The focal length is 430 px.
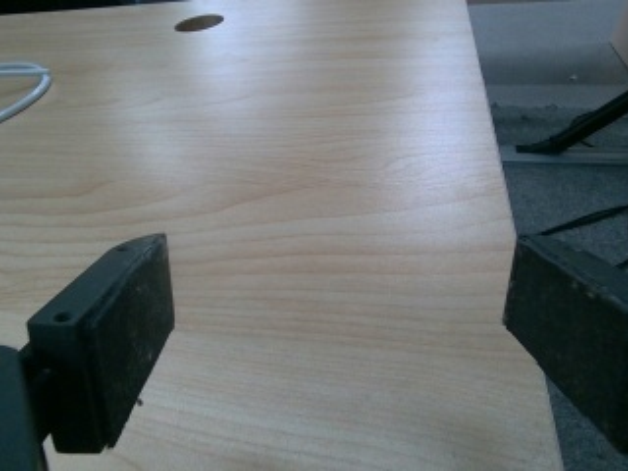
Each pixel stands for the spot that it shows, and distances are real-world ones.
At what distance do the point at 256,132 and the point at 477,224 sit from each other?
13.7cm

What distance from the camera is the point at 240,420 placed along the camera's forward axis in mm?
130

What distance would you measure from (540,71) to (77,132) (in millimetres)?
1876

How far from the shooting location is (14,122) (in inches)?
11.58

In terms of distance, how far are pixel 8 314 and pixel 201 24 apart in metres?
0.341

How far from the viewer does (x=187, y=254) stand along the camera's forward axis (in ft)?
0.603

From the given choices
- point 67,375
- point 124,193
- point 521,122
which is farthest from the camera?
point 521,122

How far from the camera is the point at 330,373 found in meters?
0.138

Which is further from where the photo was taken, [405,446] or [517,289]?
[405,446]

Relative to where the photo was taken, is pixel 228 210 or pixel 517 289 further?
pixel 228 210

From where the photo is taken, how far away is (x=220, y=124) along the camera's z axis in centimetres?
26.1

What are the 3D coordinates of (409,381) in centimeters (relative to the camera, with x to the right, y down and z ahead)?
(3.0, 4.6, 13.4)

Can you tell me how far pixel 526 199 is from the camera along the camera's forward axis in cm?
124.3

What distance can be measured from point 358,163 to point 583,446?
0.782 metres

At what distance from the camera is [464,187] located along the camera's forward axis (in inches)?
7.74

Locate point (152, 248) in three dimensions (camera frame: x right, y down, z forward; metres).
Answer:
(-0.034, 0.003, 0.088)

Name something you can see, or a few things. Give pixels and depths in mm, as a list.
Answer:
- grey floor (562, 191): 1240 mm

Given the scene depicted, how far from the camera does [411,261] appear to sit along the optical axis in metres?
0.168
